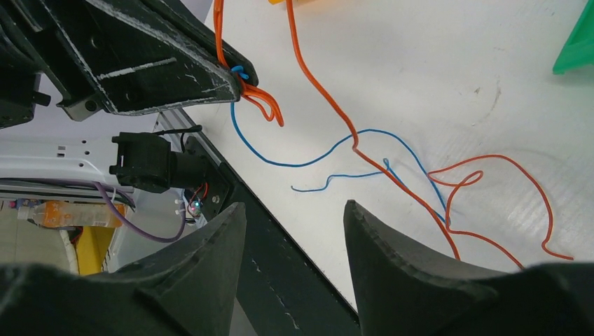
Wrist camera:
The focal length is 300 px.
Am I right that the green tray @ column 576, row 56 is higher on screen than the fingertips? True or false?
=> True.
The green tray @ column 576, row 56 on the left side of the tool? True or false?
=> False.
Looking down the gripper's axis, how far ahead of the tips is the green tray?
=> 84 mm.
